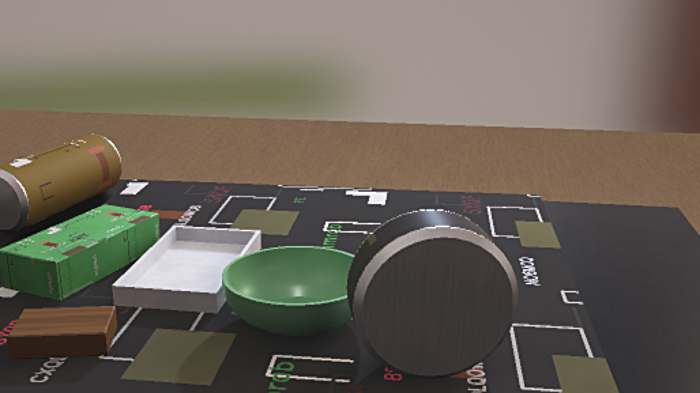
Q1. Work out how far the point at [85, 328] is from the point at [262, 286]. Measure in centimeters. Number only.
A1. 11.5

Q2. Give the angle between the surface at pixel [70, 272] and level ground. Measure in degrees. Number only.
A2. 90

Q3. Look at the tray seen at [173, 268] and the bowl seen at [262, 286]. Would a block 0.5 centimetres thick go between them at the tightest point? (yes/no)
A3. Yes

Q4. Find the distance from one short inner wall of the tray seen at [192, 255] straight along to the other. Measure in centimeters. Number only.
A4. 10.9

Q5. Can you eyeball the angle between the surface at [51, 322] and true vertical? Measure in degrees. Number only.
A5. 90

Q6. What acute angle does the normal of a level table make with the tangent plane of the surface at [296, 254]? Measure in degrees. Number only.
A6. 7

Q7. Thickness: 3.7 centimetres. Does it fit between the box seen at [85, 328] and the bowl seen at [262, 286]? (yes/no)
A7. Yes

